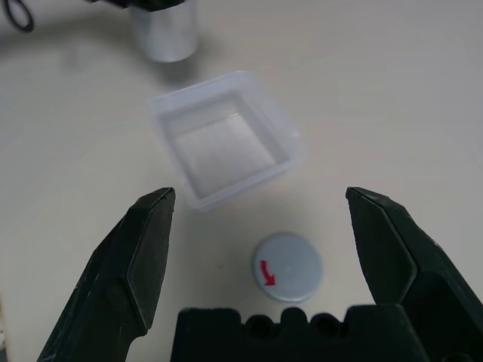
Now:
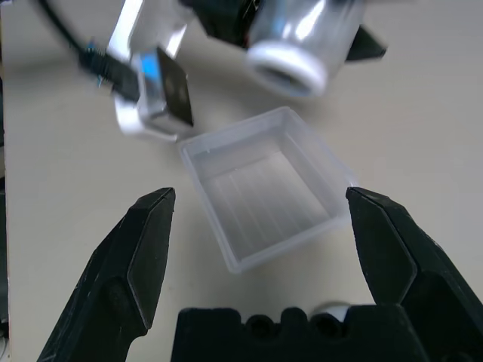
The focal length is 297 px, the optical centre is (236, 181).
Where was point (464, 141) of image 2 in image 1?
[392, 104]
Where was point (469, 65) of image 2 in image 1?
[402, 41]
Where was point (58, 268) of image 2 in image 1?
[36, 215]
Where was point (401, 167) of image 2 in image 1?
[339, 125]
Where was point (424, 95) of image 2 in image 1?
[363, 65]
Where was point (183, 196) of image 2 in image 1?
[151, 152]
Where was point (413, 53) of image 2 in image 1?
[357, 28]
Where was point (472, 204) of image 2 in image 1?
[393, 153]
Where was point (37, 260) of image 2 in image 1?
[15, 210]
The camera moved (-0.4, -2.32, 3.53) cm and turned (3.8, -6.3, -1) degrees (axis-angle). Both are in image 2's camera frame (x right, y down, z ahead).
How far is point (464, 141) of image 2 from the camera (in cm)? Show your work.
Same point in image 1: (392, 104)
Lens distortion: too large to triangulate
Depth by eye ≈ 26.7 cm
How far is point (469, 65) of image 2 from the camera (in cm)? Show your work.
Same point in image 1: (402, 41)
Lens distortion: too large to triangulate
Depth by eye ≈ 34.3 cm
